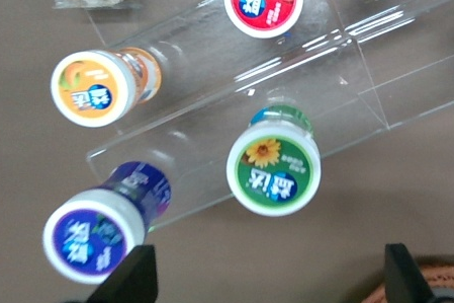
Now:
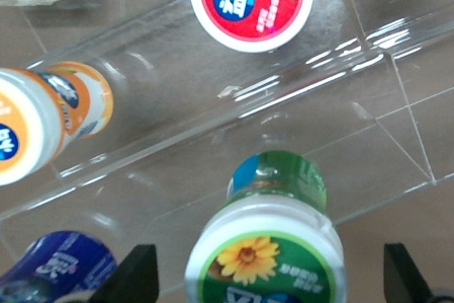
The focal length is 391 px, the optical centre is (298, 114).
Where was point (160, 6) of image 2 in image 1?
[189, 6]
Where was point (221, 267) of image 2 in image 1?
[248, 157]
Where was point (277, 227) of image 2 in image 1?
[279, 133]
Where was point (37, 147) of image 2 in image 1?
[123, 101]
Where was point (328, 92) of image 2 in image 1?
[314, 65]
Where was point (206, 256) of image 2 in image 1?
[239, 151]
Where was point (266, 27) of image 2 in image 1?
[272, 21]
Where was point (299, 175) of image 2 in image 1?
[295, 117]
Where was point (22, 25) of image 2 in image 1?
[83, 22]
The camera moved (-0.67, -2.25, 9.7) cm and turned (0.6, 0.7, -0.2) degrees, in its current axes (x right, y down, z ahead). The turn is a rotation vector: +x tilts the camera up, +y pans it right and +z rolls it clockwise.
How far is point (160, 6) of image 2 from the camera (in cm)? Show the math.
Match in image 1: (189, 6)
Lens distortion: small
Corrected for the turn = (189, 6) rotated by (-0.6, -0.7, 0.2) degrees = (185, 10)
Parallax in x = 185 - 160 = 25 px
Pixels from centre = 185 - 298 = -113 px
Depth = (focal length × move right - pixels from centre × move ahead) / parallax = (391 × (-0.67) - (-113) × 9.7) / 25 = (-261.97 - (-1096.1)) / 25 = 834.13 / 25 = 33.4 cm
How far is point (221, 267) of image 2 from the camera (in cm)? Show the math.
Match in image 1: (248, 157)
Lens distortion: small
Corrected for the turn = (248, 157) rotated by (-0.6, -0.7, 0.2) degrees = (243, 161)
Parallax in y = 161 - 267 = -106 px
Pixels from centre = 161 - 114 = 47 px
Depth = (focal length × move down - pixels from centre × move ahead) / parallax = (391 × (-2.25) - 47 × 9.7) / (-106) = (-879.75 - 455.9) / (-106) = -1335.65 / (-106) = 12.6 cm
